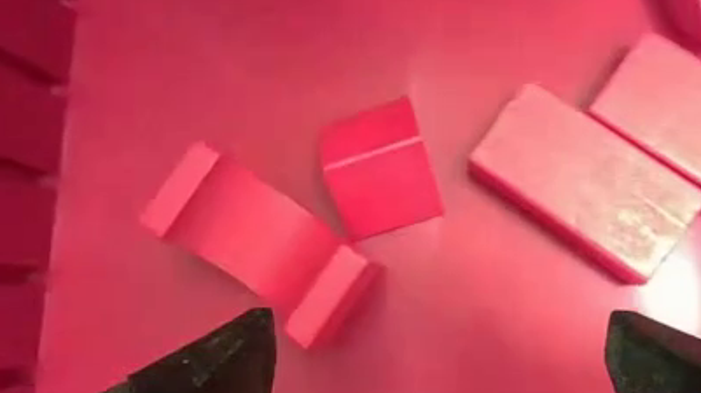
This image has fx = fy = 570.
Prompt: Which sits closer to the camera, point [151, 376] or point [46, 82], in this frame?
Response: point [151, 376]

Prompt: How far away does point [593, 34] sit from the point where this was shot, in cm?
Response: around 18.1 centimetres

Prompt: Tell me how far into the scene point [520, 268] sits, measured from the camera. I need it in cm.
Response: around 17.2 centimetres

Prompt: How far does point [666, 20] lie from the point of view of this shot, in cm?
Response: around 17.7 centimetres

